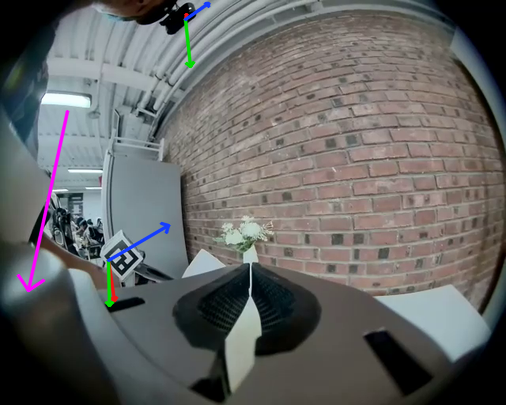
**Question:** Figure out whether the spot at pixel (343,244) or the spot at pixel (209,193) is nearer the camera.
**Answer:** spot at pixel (343,244)

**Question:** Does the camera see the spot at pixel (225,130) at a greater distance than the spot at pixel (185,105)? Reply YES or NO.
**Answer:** NO.

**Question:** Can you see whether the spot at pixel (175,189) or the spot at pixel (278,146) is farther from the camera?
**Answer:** spot at pixel (175,189)

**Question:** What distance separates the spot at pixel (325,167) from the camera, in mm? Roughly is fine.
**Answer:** 384

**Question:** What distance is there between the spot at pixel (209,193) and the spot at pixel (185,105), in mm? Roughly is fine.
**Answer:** 1157

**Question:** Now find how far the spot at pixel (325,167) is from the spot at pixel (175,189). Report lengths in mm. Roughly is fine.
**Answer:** 942

